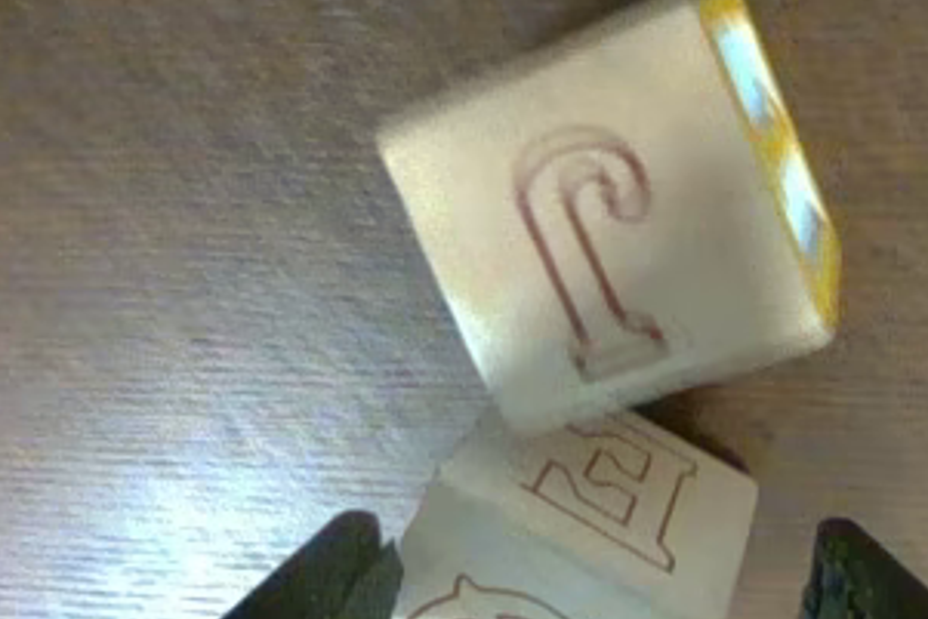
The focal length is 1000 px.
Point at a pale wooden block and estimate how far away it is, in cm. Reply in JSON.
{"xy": [605, 177], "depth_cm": 8.3}
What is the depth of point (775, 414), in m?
0.116
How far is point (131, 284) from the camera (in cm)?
13.6
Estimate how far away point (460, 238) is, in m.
0.087
